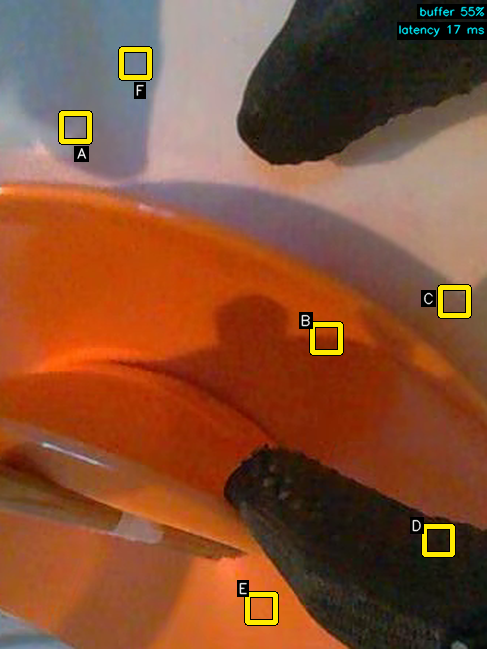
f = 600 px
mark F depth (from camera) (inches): 4.3
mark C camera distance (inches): 4.5
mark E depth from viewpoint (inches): 8.3
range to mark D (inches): 2.9
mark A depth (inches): 4.7
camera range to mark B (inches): 4.8
